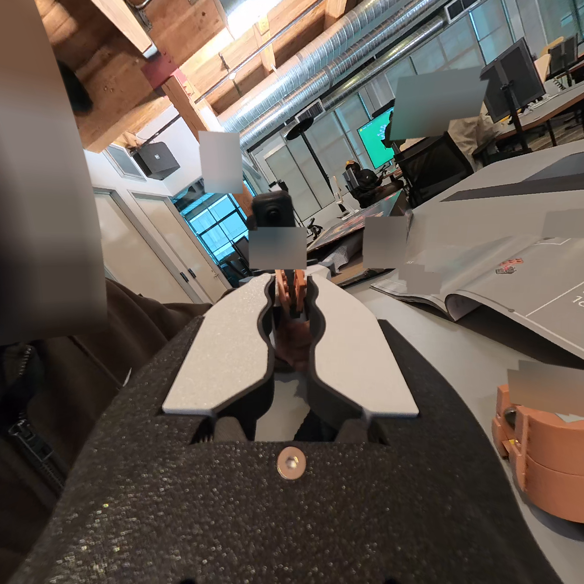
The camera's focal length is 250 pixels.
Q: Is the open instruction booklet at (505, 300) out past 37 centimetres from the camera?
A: No.
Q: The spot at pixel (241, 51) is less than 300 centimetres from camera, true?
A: No.
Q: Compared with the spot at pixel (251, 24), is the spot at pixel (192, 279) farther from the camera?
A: Yes.
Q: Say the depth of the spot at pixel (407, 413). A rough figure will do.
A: 6 centimetres.
